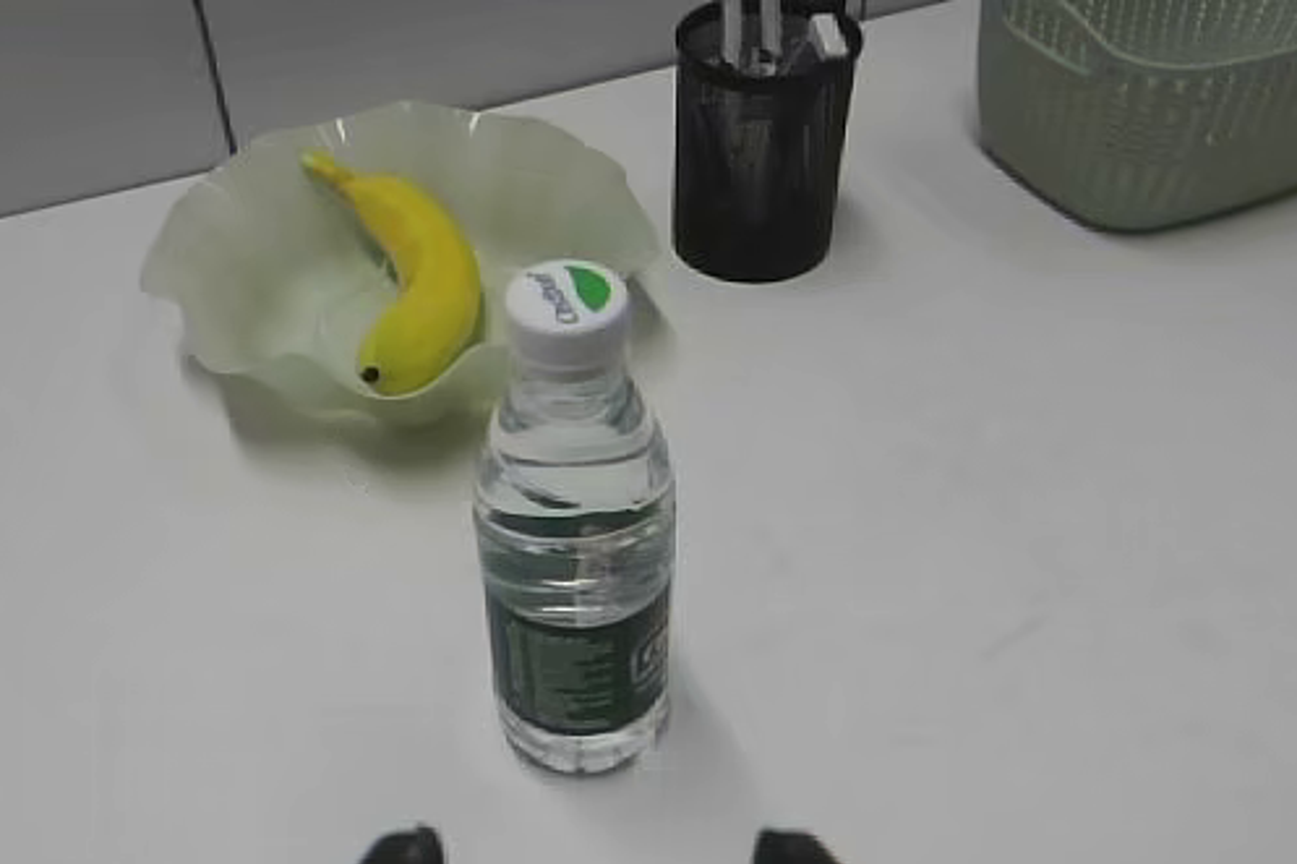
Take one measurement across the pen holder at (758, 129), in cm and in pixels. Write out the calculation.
Physical size ≈ 7.3 cm
Opposite edges: (677, 138), (842, 141)
Size in the image = sqrt((842 - 677)^2 + (141 - 138)^2) = 165 px
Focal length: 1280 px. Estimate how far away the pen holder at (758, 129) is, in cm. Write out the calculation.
Distance = focal length * physical size / size in the image = 1280 * 7.3 / 165 = 56.6 cm
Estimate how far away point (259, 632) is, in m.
0.47
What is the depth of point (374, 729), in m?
0.44
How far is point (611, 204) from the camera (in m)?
0.58
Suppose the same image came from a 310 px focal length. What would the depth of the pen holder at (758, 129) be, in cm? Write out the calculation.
Distance = focal length * physical size / size in the image = 310 * 7.3 / 165 = 13.7 cm
